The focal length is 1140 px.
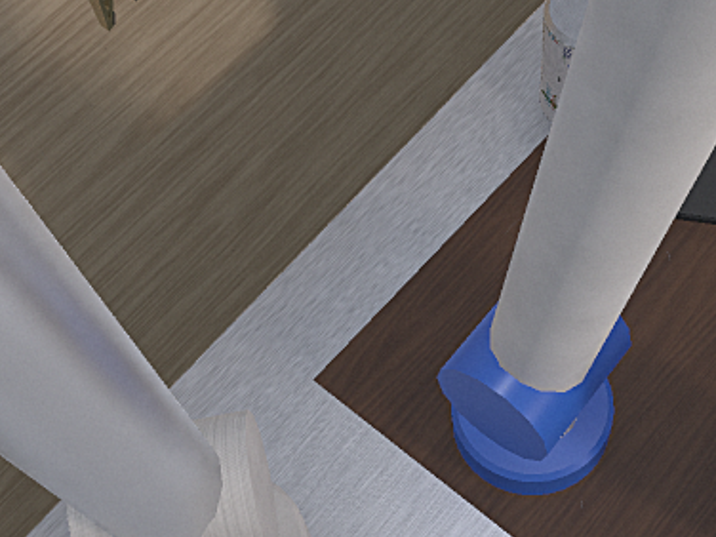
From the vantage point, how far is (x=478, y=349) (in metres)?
0.683

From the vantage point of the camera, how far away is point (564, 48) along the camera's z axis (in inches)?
32.84

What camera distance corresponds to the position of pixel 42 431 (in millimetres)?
424

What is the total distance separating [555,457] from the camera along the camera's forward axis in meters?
0.747

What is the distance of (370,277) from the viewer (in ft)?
2.862

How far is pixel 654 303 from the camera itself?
83.4 cm

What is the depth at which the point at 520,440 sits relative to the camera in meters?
0.696

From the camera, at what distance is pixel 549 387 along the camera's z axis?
66.0cm
